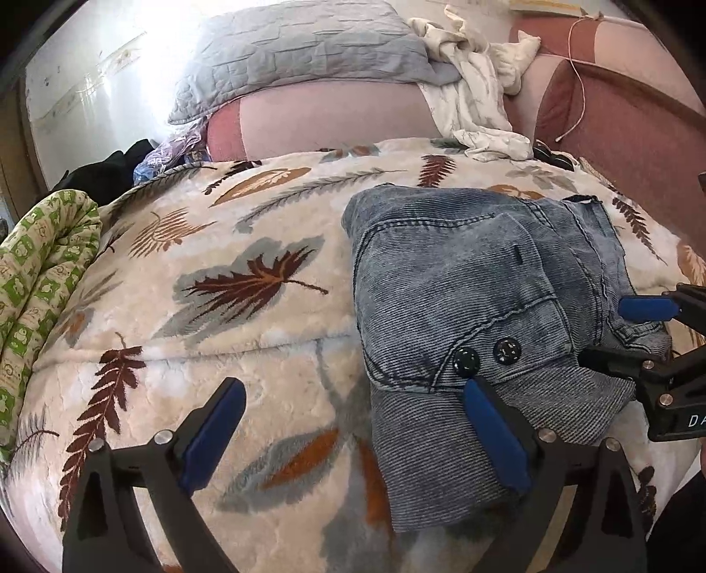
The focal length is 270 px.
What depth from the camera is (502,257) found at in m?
0.13

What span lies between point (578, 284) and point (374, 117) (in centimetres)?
54.3

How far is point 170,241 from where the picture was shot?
0.30m

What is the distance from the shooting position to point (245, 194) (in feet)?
1.23

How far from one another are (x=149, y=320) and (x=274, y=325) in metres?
0.13

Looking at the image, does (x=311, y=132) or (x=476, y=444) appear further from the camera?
(x=311, y=132)

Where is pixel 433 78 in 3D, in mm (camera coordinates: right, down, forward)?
(181, -503, 427)

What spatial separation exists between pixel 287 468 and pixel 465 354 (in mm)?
99

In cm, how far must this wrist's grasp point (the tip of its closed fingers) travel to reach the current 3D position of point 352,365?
2.5

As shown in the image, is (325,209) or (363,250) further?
(325,209)

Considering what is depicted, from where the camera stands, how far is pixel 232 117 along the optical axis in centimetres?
44.8

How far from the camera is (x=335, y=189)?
0.34 metres

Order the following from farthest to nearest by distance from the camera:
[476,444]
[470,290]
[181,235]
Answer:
[181,235]
[470,290]
[476,444]

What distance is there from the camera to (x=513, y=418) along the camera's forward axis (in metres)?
0.07

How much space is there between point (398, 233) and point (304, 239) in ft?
0.42

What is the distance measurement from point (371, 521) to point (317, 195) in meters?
0.34

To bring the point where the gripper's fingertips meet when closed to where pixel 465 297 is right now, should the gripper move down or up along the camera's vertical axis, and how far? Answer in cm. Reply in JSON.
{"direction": "up", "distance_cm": 3.8}

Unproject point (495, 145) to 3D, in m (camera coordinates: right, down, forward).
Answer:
(0.291, -0.322, 0.423)

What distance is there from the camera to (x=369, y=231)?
0.548ft

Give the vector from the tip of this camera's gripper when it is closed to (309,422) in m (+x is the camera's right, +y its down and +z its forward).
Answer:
(-0.022, 0.027, 0.000)

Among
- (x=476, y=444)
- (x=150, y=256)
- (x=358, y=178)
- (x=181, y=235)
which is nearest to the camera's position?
(x=476, y=444)

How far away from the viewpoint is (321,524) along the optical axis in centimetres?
9.1

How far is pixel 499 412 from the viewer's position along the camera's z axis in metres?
0.08

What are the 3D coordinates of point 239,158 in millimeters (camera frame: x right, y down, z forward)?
(-243, -316, 489)

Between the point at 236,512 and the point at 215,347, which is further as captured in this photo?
the point at 215,347

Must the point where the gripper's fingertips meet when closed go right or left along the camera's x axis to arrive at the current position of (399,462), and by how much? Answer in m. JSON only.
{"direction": "right", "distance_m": 0.019}

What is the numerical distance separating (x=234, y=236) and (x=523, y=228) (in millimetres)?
280
